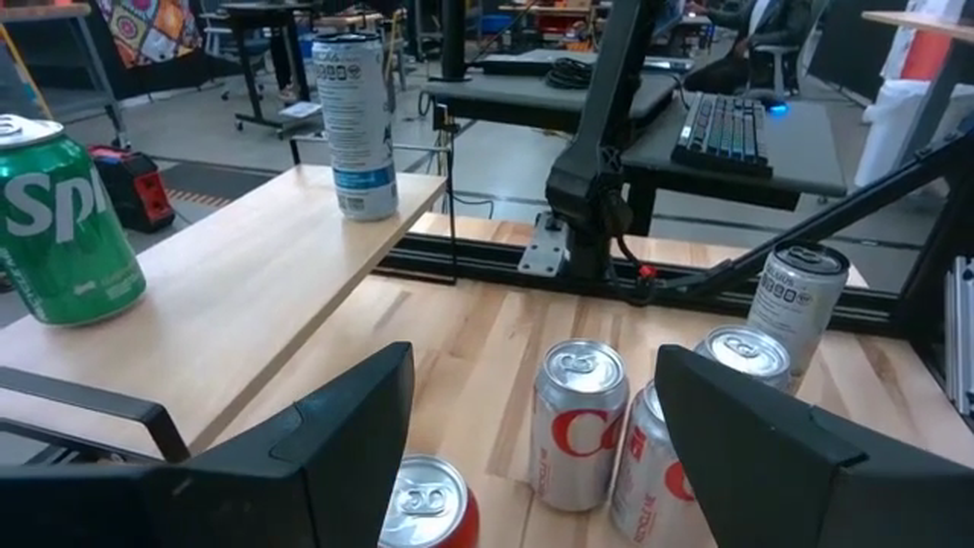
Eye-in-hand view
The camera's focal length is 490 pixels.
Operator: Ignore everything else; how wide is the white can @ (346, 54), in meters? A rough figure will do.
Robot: 0.06
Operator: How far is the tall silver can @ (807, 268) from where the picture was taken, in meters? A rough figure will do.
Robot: 0.38
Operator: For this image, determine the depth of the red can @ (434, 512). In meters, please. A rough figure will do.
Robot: 0.24
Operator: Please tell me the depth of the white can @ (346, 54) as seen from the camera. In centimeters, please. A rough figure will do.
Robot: 39
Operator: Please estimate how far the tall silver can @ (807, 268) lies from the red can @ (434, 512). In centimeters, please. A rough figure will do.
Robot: 33
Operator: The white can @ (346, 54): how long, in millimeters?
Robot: 156
